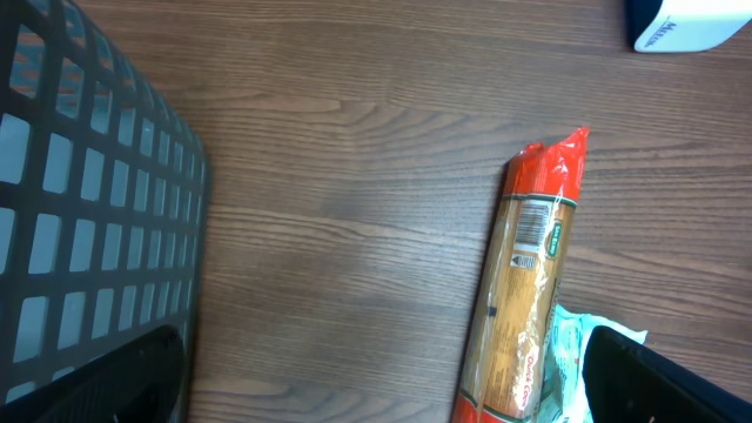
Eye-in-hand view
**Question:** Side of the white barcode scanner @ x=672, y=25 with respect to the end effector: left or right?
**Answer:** right

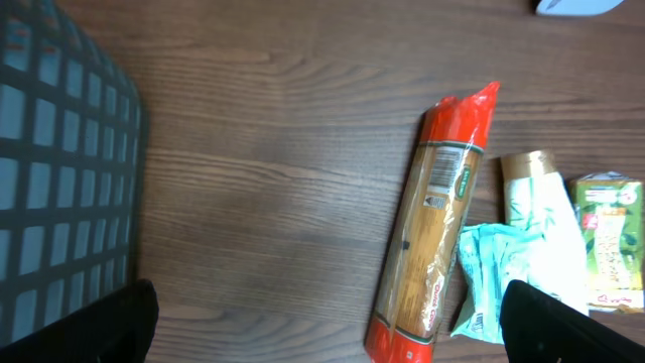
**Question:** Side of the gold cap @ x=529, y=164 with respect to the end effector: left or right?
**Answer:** right

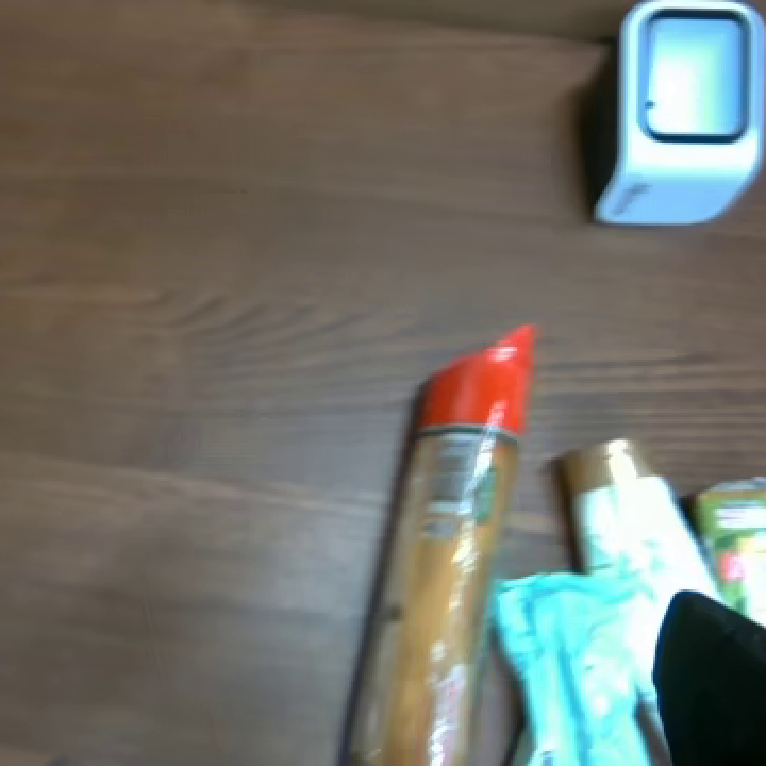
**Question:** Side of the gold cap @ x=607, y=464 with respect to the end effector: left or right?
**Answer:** right

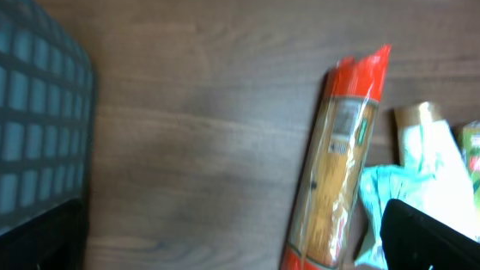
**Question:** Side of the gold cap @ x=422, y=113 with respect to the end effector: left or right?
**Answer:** right

